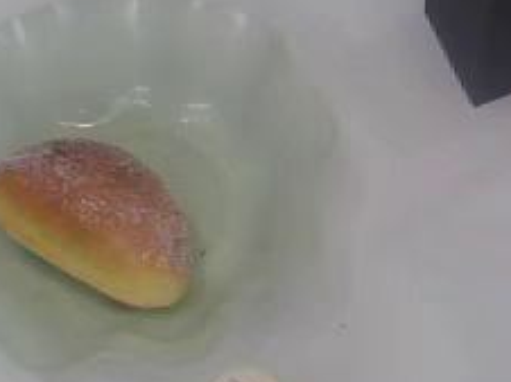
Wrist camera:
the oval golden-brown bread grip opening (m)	0.065
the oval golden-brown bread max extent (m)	0.108
